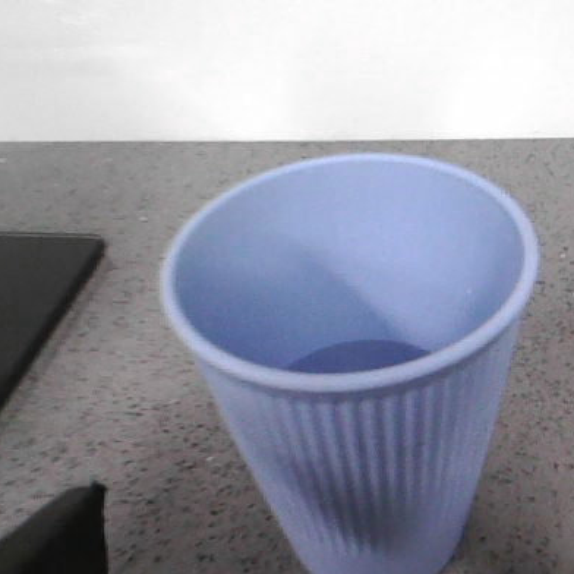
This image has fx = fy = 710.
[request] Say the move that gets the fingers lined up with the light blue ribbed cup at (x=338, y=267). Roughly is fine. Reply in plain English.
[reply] Shift 0cm to the left and 2cm up.
